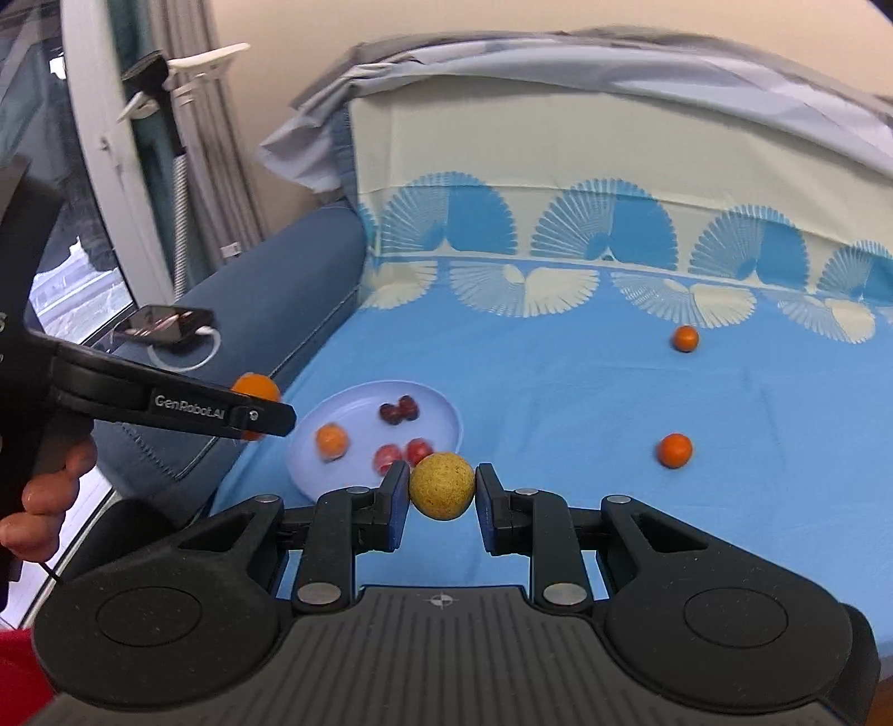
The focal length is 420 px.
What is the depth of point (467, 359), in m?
0.598
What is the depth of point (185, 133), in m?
0.691
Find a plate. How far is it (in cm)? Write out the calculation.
Location: (351, 409)
Edges: (288, 469), (447, 400)
Span in the image = √((447 − 288)² + (469 − 400)²) = 173 px
Physical span ≈ 20.3 cm
Depth = focal length × physical span / span in the image = 420 × 20.3 / 173 = 49.3 cm
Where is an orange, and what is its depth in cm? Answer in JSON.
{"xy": [674, 452], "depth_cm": 37.8}
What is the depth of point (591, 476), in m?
0.403
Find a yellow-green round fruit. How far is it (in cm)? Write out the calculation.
Location: (441, 482)
Edges: (441, 452), (441, 520)
Span in the image = 520 − 452 = 68 px
Physical span ≈ 2.2 cm
Depth = focal length × physical span / span in the image = 420 × 2.2 / 68 = 13.6 cm
